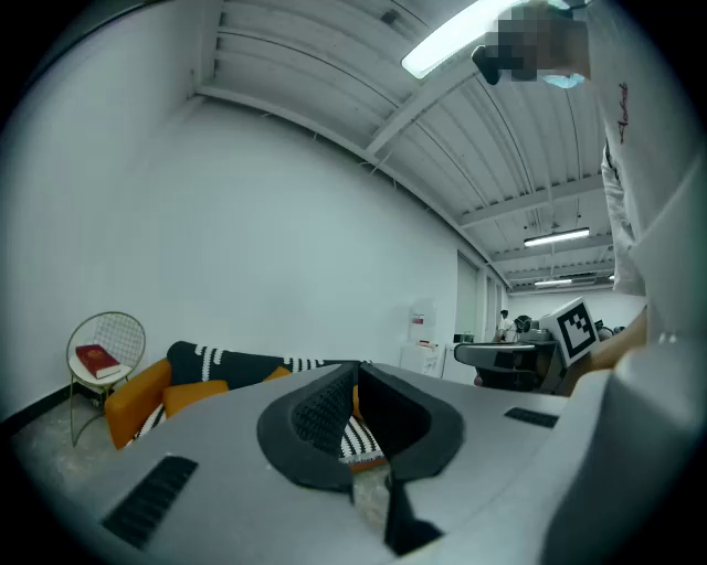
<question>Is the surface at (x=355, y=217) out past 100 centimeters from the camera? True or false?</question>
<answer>true</answer>
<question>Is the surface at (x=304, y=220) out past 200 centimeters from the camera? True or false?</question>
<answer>false</answer>
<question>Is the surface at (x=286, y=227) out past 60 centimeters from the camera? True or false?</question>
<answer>true</answer>
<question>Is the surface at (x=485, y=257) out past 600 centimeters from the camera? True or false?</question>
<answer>false</answer>
